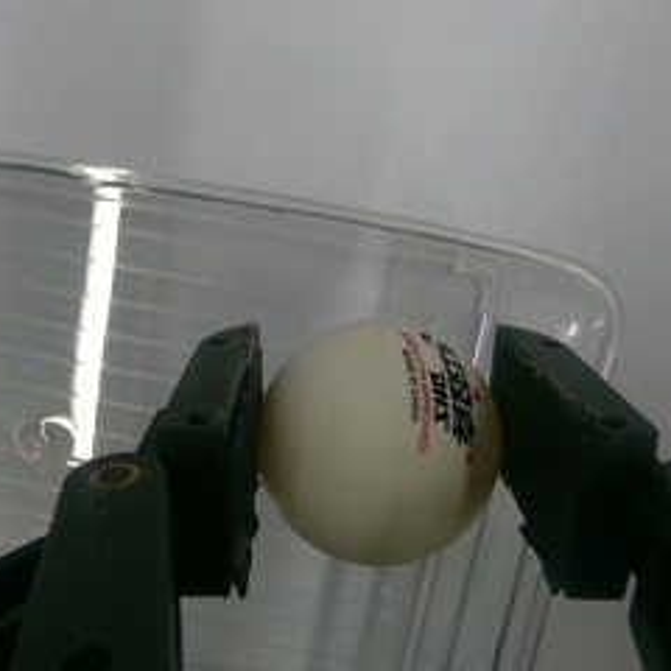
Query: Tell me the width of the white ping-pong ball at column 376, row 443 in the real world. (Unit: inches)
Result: The width of the white ping-pong ball at column 376, row 443 is 1.3 in.
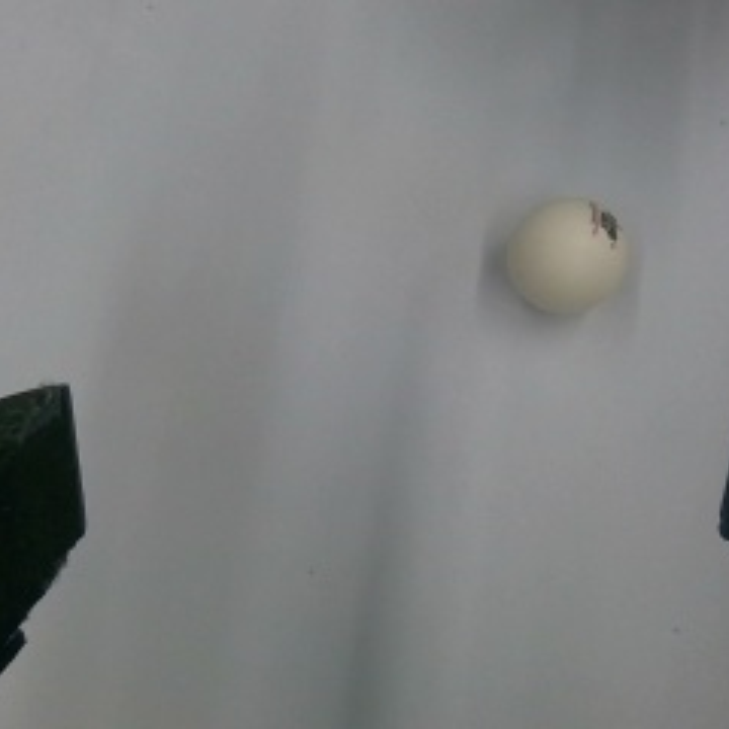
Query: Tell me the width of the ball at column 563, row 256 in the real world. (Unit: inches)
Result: The width of the ball at column 563, row 256 is 1.6 in.
